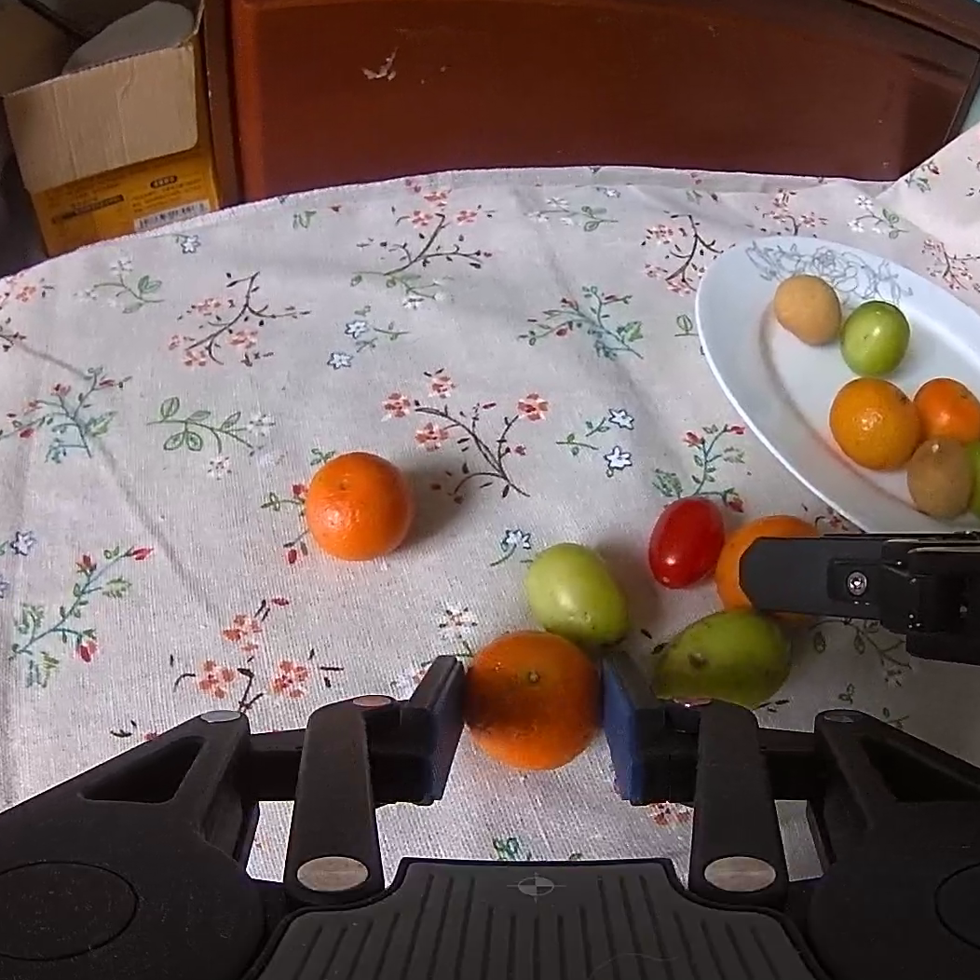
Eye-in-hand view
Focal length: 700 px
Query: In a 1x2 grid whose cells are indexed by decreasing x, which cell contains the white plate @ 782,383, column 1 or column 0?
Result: column 0
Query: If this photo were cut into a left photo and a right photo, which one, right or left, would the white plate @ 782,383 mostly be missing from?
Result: left
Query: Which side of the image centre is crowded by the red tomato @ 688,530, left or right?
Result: right
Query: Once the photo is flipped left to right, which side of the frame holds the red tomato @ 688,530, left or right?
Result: left
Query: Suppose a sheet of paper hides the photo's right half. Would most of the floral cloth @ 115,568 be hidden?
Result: no
